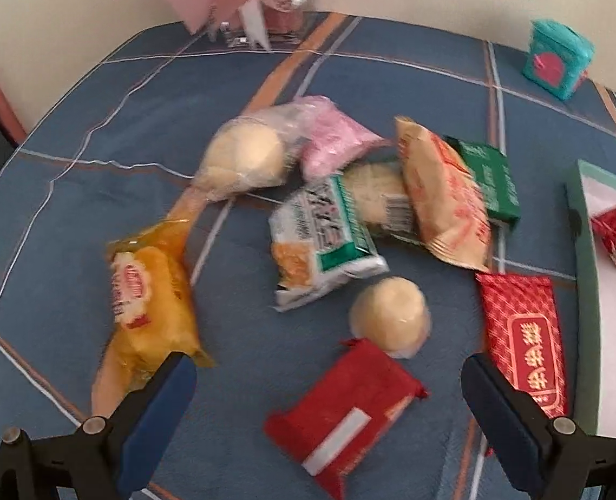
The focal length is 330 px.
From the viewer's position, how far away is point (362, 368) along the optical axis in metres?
0.155

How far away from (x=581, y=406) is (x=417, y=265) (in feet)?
0.481

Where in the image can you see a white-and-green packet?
[323, 243]

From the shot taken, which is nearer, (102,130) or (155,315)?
(155,315)

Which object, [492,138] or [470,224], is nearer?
[470,224]

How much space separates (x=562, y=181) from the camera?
23.1cm

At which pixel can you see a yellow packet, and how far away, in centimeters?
(150,308), 16.4 centimeters

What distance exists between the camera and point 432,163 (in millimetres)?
187

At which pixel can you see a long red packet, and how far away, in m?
(526, 340), 0.164 m

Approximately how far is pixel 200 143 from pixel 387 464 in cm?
28.8

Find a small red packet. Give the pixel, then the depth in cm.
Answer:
(345, 416), 14.4 cm

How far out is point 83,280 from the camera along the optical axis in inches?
8.72

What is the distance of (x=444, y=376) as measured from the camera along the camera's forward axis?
0.169 meters

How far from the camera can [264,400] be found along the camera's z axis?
17.3cm

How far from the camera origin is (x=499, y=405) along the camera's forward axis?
7.3 cm

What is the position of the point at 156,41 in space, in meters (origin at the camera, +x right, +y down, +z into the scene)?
(-0.270, -0.367, 0.458)

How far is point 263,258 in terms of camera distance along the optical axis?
21.9 cm

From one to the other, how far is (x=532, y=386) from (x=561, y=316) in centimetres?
6.3

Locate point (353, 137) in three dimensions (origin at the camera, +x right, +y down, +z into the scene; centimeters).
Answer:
(3.1, -7.8, 21.9)

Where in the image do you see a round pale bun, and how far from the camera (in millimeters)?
(391, 316), 160 millimeters

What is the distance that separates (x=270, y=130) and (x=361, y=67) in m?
0.191

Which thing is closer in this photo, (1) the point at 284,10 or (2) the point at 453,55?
(1) the point at 284,10
